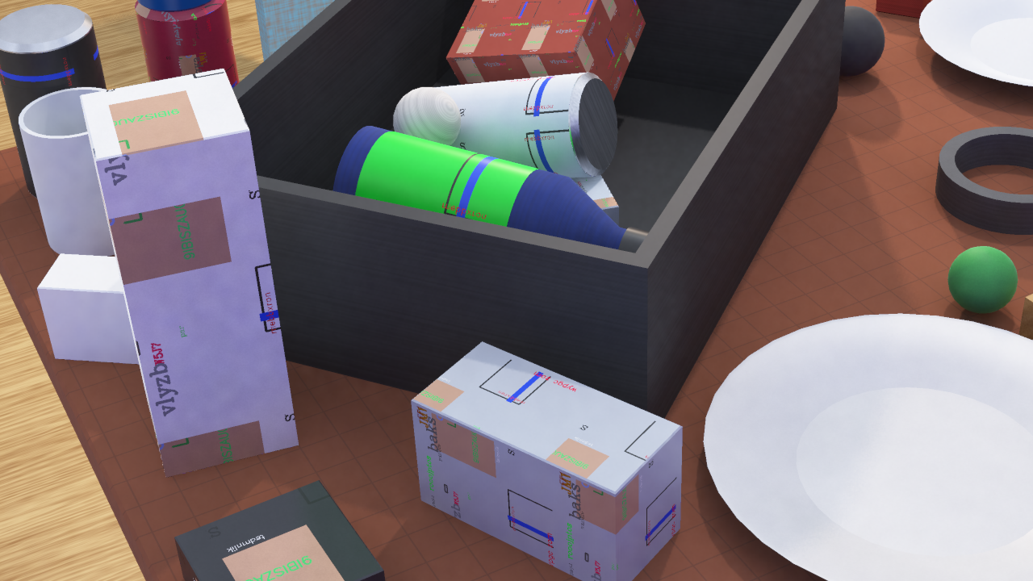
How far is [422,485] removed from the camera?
0.855 m

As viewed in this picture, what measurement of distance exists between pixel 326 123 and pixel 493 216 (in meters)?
0.188

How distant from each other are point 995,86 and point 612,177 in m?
0.306

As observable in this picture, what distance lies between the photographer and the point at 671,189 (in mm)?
1099

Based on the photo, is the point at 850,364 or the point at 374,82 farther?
the point at 374,82

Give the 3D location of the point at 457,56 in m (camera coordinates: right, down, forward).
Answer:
(-0.040, -0.158, 1.112)

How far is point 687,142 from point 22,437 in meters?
1.426

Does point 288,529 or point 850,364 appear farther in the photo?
point 850,364

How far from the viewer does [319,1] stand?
9.394 ft

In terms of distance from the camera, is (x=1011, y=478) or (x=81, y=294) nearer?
(x=1011, y=478)

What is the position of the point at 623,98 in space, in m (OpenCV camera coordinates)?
(0.078, -0.141, 1.203)

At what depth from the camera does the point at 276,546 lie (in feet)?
2.621

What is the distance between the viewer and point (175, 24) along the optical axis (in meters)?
1.130

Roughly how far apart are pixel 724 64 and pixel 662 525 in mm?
472

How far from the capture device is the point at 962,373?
3.012 ft

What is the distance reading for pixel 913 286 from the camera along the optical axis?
1.002 metres

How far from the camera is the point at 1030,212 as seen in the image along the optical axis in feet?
3.388
